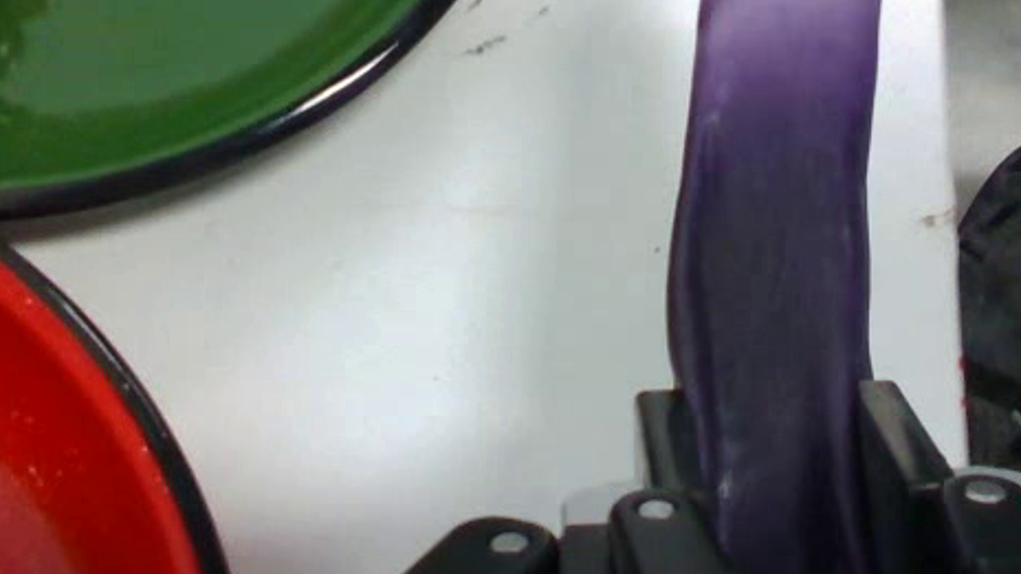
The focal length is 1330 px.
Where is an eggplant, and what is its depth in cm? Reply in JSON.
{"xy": [769, 260], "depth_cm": 18.7}
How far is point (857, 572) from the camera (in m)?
0.178
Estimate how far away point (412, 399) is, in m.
0.265
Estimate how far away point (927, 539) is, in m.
0.154
